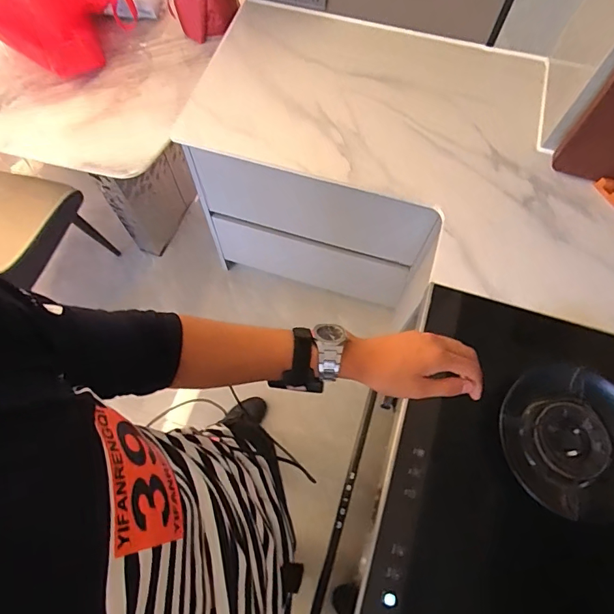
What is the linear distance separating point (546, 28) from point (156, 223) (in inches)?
57.53

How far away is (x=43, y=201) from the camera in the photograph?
139.6cm

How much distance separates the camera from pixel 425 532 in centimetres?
131.2

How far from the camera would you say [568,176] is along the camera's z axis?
1056 mm

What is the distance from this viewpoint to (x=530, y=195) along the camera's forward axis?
1.041m

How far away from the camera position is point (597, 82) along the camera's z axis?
2.904 feet

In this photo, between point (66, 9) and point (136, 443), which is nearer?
point (136, 443)

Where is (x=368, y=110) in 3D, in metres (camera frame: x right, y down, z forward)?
(0.160, -0.518, 1.139)

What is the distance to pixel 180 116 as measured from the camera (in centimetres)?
114.0

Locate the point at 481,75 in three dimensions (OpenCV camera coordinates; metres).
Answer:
(0.460, -0.615, 1.157)

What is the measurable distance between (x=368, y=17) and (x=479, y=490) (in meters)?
1.385

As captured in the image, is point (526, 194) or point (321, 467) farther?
point (321, 467)

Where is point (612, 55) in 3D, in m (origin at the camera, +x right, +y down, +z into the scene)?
(0.576, -0.476, 0.834)

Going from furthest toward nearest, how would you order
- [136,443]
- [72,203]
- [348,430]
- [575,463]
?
[348,430]
[72,203]
[575,463]
[136,443]

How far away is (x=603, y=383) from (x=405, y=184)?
0.584m

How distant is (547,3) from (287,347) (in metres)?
1.180

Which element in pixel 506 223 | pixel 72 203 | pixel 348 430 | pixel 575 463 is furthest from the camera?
pixel 348 430

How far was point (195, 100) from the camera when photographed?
1158mm

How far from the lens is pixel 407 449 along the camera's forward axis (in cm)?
139.1

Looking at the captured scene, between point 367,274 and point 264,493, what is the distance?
1.109 metres

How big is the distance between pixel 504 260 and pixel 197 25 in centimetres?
105.5

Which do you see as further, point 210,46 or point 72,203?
point 72,203

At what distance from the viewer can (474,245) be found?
1.018 m
